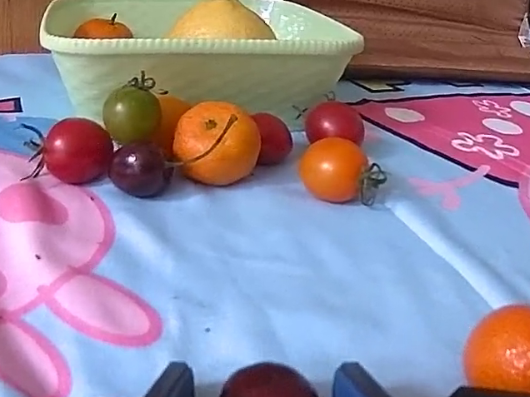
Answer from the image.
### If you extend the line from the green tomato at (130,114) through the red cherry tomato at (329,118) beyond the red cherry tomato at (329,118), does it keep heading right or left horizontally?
right

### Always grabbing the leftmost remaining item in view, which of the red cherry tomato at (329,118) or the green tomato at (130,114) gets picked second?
the red cherry tomato

